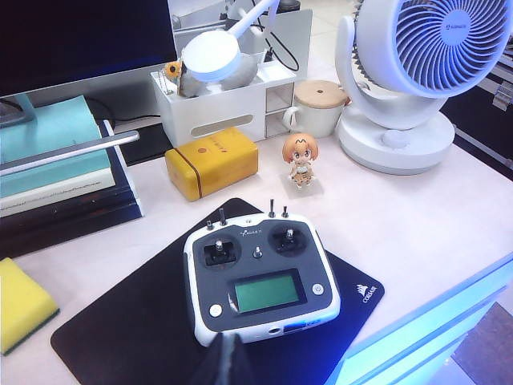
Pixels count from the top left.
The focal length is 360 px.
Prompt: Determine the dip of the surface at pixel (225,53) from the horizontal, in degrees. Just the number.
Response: 28

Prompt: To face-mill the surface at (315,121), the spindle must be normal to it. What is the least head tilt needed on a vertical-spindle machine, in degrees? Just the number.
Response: 85

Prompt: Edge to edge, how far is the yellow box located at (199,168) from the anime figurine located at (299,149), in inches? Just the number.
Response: 2

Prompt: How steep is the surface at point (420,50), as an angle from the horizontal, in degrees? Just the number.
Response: 75

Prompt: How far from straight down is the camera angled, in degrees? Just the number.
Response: 47

